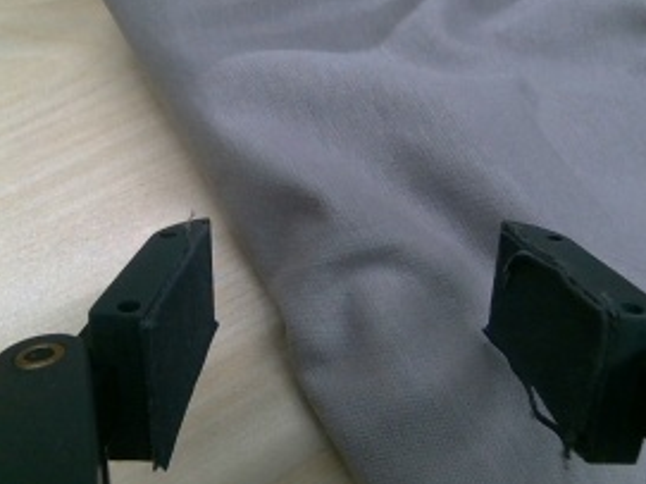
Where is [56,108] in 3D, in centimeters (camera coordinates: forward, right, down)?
(14.2, -7.5, -3.8)

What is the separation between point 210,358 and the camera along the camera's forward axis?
4.74 inches

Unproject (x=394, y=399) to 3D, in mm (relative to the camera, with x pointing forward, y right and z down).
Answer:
(93, 13, 28)

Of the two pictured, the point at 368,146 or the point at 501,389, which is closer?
the point at 501,389

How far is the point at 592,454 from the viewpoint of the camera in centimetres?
7.3

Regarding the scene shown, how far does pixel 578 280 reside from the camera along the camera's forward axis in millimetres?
75

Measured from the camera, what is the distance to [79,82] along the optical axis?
0.15 m

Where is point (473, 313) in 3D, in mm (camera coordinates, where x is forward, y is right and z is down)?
(98, 28, 13)

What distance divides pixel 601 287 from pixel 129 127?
123mm

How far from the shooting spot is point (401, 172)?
10.8 cm

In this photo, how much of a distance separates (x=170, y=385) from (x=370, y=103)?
7.8 cm

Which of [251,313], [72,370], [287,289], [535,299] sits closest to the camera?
[72,370]

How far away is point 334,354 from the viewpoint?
0.10 meters

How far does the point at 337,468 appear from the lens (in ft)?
0.38

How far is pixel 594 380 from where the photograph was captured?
2.78 inches

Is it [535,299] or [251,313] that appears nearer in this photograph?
[535,299]

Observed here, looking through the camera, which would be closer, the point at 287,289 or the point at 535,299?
the point at 535,299

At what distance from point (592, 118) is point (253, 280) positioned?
11.0 cm

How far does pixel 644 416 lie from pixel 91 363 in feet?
0.24

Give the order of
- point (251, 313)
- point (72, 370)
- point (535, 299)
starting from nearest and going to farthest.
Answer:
point (72, 370)
point (535, 299)
point (251, 313)

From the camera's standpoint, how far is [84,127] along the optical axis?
0.461 feet

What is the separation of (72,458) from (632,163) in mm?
155

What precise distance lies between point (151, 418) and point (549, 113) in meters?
0.13
